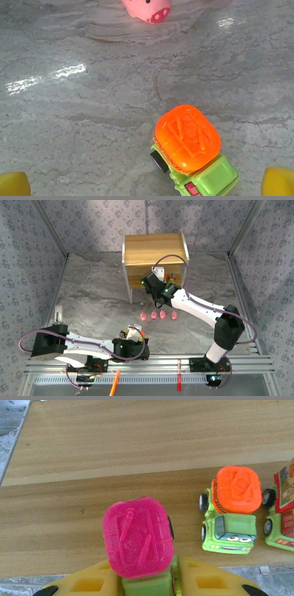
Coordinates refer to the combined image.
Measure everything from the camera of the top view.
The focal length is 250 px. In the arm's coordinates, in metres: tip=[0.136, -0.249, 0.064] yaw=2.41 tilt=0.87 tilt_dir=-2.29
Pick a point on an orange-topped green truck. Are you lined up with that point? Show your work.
Orange-topped green truck: at (194, 166)
Going straight down, the gripper lands at: (145, 190)
Gap right in the picture ≈ 0.022 m
Gap up in the picture ≈ 0.009 m
Picture right, in the arm's axes = (cos(yaw), sin(yaw)) = (cos(2.41), sin(2.41)) = (-0.744, 0.668)
Picture up, in the arm's axes = (-sin(yaw), cos(yaw)) = (-0.668, -0.744)
Move = gap right · picture right + gap up · picture up = 0.022 · (-0.744, 0.668) + 0.009 · (-0.668, -0.744) = (-0.022, 0.008) m
Target = tip + move = (0.136, -0.249) + (-0.022, 0.008) = (0.114, -0.241) m
Distance to move = √((-0.022)² + 0.008²) = 0.023 m
Lined up (within 0.02 m)? 0.023 ≥ 0.02, so no
